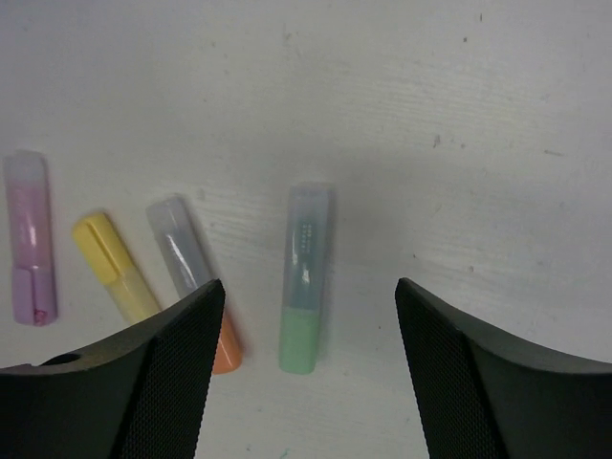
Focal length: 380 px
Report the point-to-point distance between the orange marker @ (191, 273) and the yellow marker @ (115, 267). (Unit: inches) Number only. 1.9
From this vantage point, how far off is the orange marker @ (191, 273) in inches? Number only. 9.6
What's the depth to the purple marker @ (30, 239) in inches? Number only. 9.8
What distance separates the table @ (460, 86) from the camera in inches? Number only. 8.0
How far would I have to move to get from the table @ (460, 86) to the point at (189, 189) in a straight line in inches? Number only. 6.7
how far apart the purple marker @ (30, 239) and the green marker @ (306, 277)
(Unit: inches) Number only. 7.4
